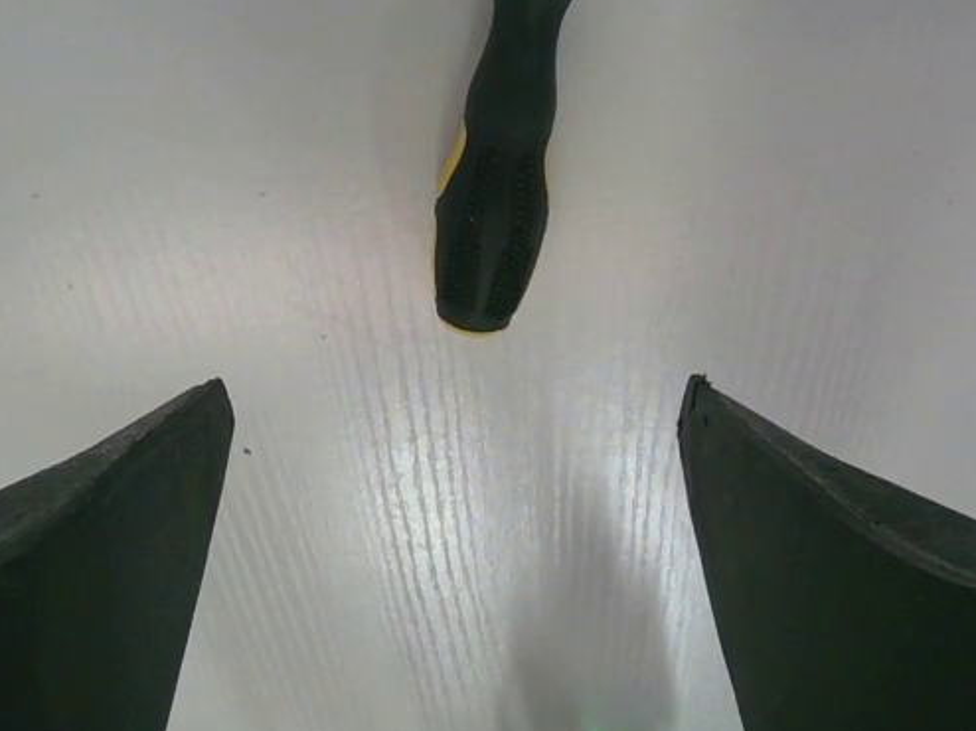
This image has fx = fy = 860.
Q: How far is it from the fingertips to the screwdriver seen at [494, 162]? (Unit: centimeters)
A: 5.4 cm
